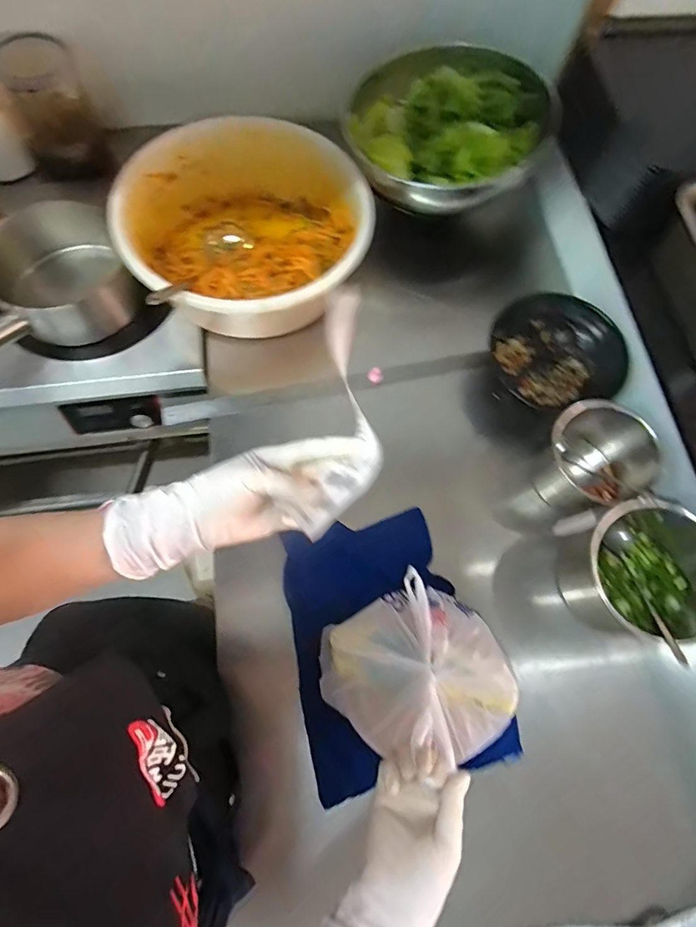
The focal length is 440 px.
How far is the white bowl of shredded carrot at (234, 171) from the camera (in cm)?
69.0
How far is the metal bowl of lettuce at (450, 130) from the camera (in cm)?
69.0
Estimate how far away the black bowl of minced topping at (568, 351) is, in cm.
64.4
